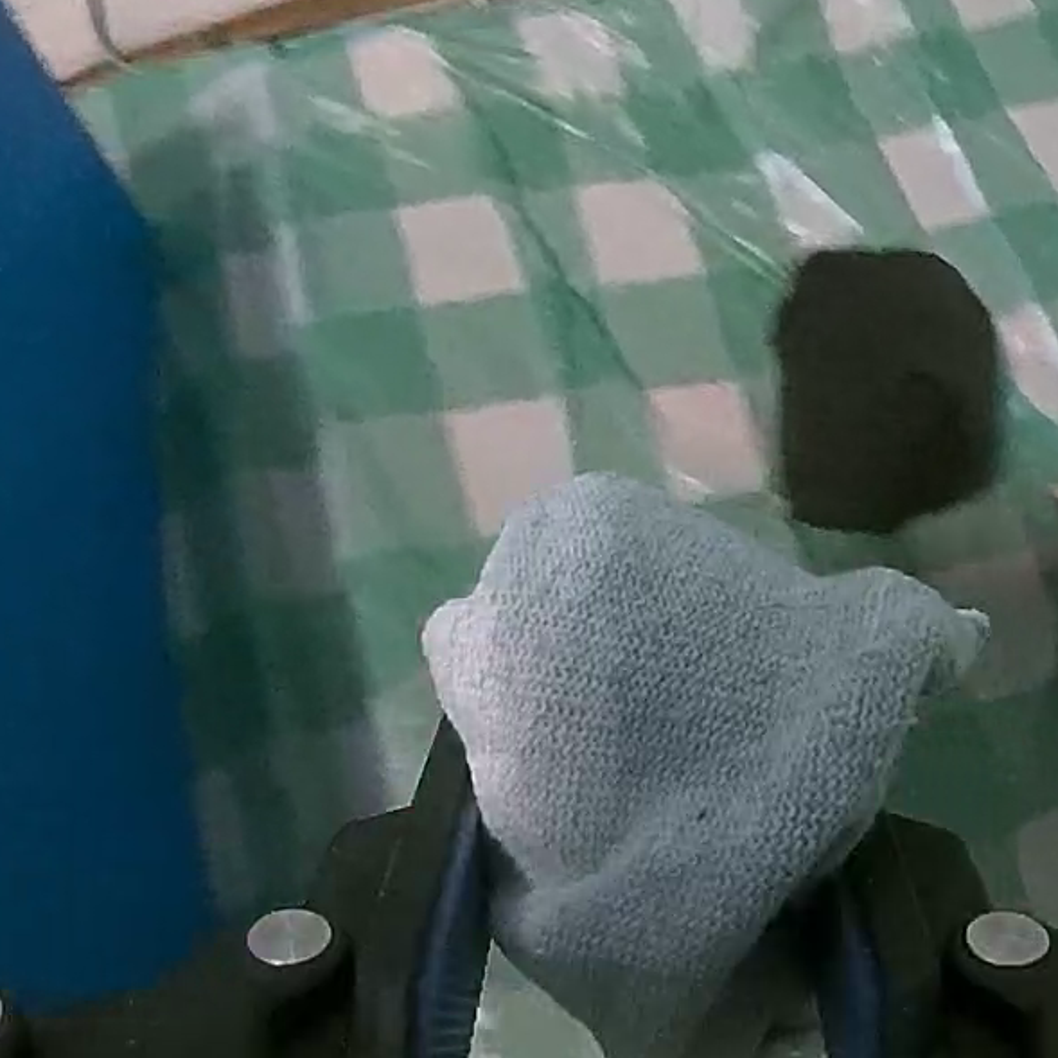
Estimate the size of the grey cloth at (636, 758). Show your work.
Actual size ≈ 4.5 cm
Edge pixels: (523, 971), (752, 543)
Size in the image = √((752 − 523)² + (971 − 543)²) = 485 px
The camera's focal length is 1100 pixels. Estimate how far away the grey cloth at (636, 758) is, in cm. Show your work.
Distance from the camera = focal length × actual size / size in the image = 1100 × 4.5 / 485 = 10.2 cm
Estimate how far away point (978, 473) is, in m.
0.258
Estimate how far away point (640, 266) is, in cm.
30.5
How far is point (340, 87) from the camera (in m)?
0.320
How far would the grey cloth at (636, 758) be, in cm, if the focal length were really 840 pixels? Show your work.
Distance from the camera = focal length × actual size / size in the image = 840 × 4.5 / 485 = 7.8 cm
